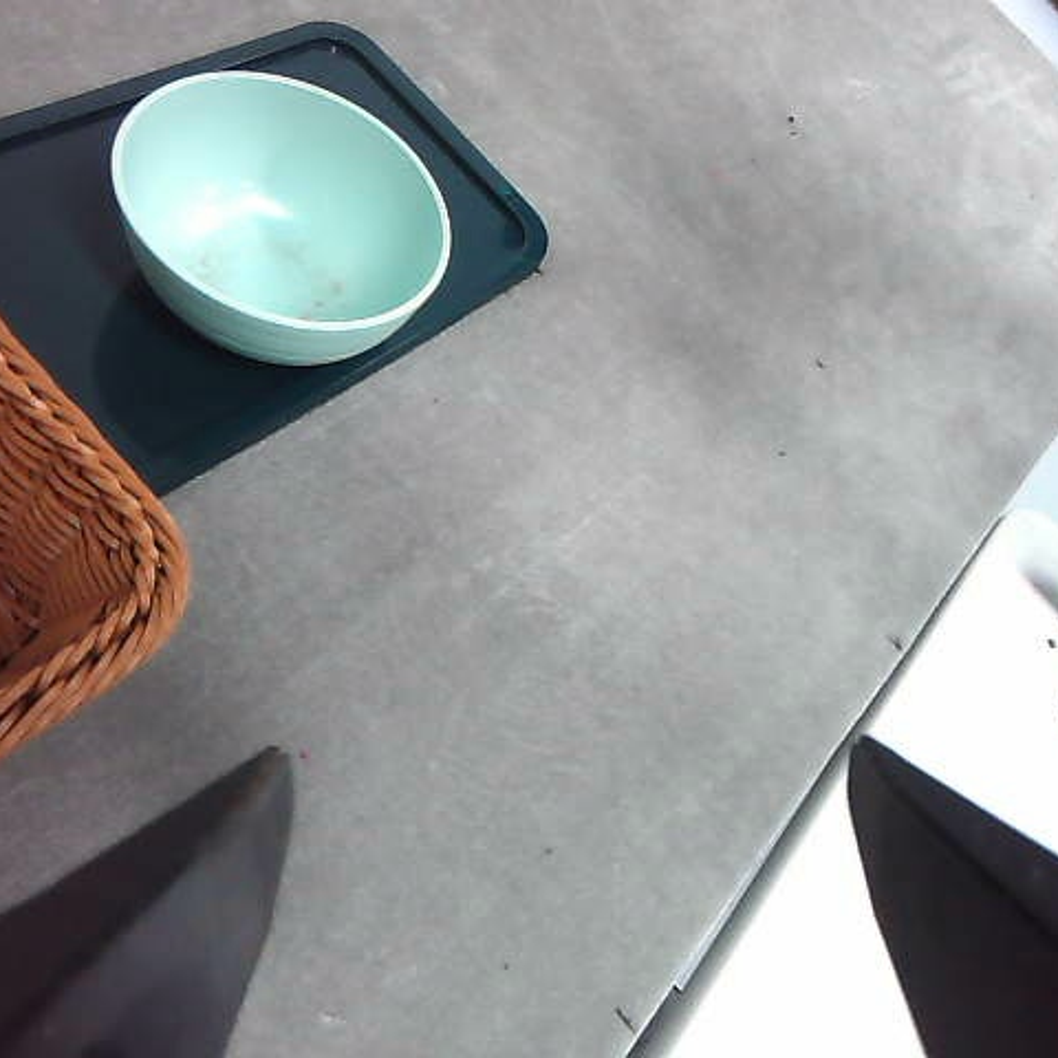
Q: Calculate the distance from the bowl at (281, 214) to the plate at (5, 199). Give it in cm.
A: 10.2 cm
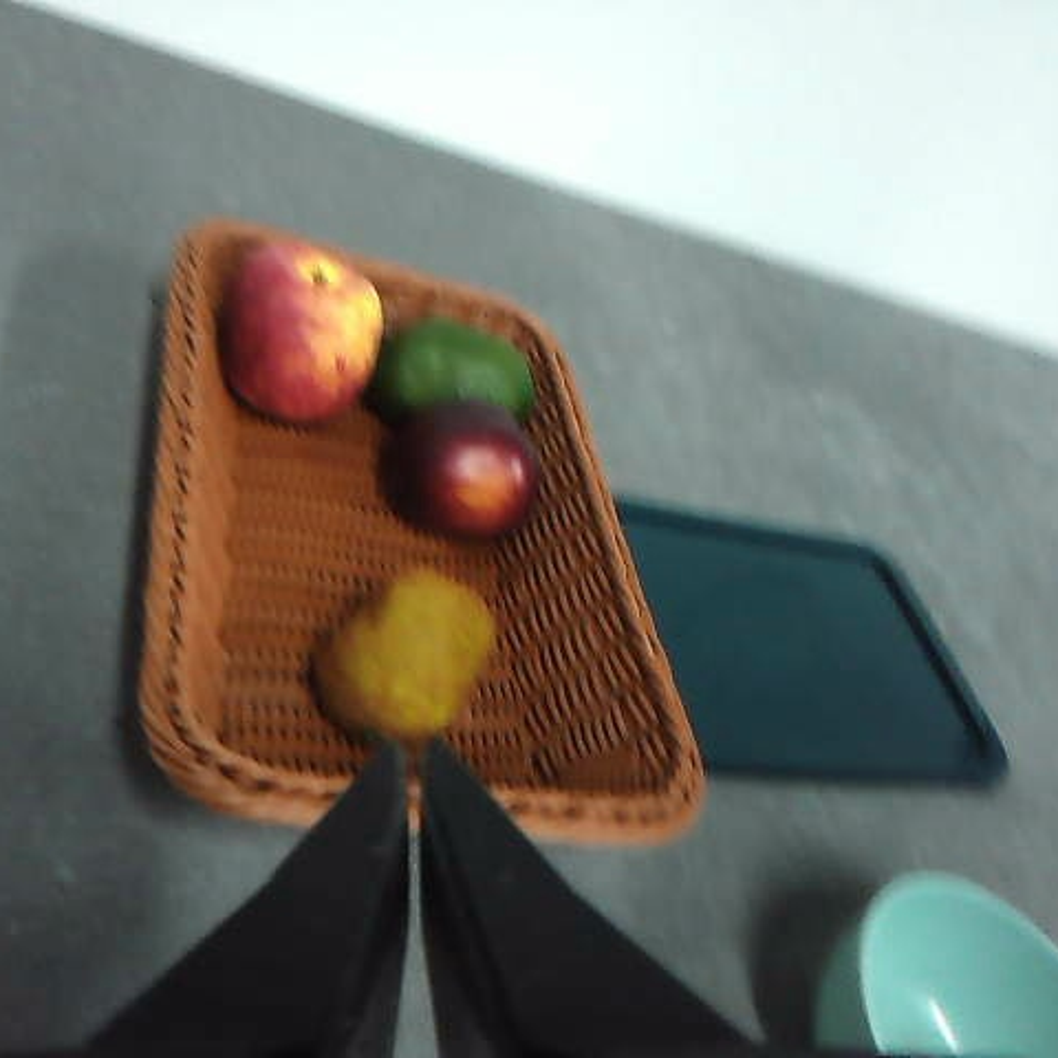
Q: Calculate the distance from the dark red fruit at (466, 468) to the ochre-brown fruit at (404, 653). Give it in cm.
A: 10.4 cm
